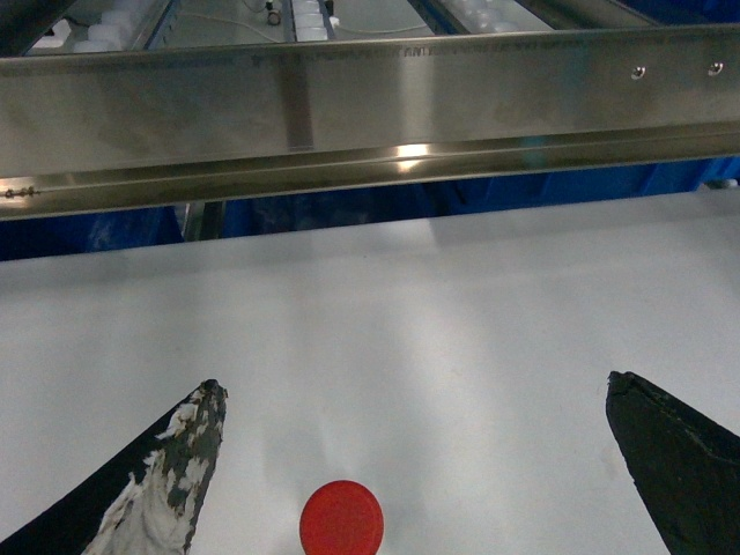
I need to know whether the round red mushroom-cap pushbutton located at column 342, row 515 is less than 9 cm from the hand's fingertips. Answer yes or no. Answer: no
